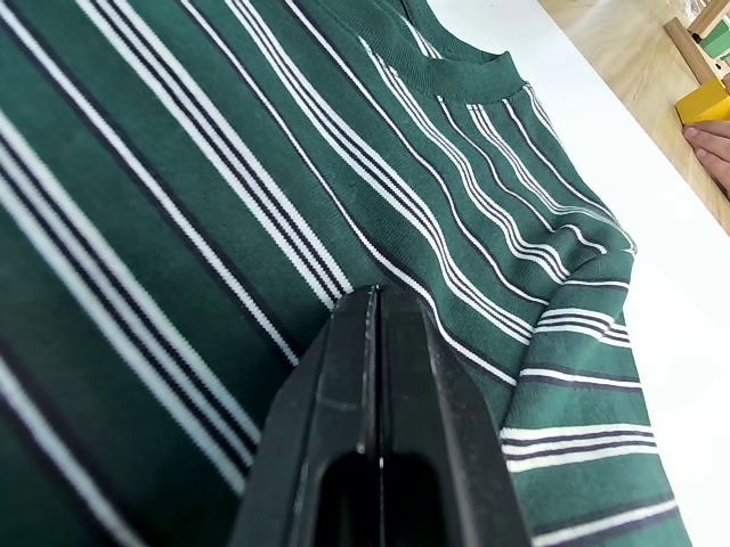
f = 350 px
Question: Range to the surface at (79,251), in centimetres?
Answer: 6.2

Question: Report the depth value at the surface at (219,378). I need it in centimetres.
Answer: 7.2

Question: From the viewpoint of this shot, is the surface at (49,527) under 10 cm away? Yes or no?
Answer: Yes

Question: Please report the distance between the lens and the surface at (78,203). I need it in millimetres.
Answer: 64

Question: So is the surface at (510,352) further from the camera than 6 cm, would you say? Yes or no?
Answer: Yes

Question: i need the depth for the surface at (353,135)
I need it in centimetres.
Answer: 10.7

